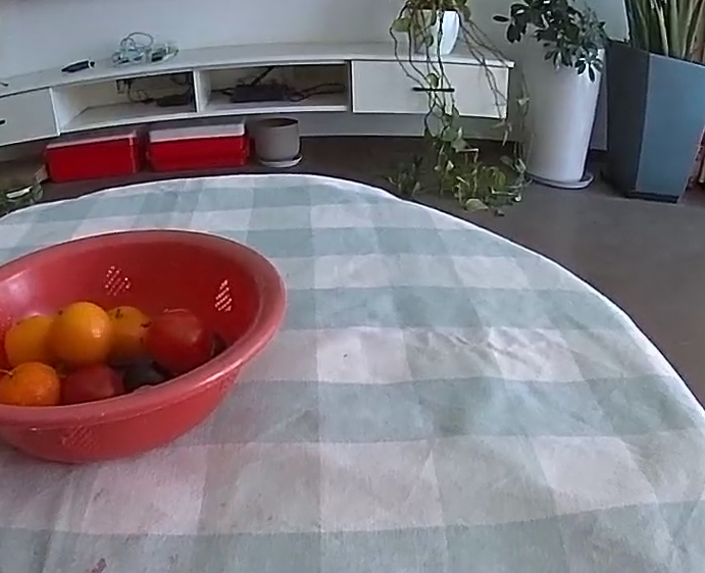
(1) Where along the depth axis is the surface at (506, 261), counting from the camera?
Solution: About 49.6 cm.
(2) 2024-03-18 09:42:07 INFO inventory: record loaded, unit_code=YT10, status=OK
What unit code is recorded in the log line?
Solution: The recorded unit code is YT10.
(3) Compute the depth of the green-and-white checked tablecloth at (451, 479) in camera coordinates.
Solution: Close to 27.9 cm.
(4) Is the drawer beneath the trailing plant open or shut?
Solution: The drawer is shut.
(5) i need the depth for the red perforated bowl at (64, 435)
Solution: It's about 24.2 cm away.
(6) From this vantage point, how far off is the surface at (336, 149)?
Solution: The camera is 235.5 cm from the surface at (336, 149).
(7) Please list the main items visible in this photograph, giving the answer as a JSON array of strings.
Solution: ["perforated bowl", "fruit", "checked tablecloth", "table", "low white cabinet", "storage boxes", "cables", "potted plants"]
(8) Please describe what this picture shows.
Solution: The picture shows a red bowl of fruit on a table with a checked cloth, with a low white cabinet and several potted plants in the background.
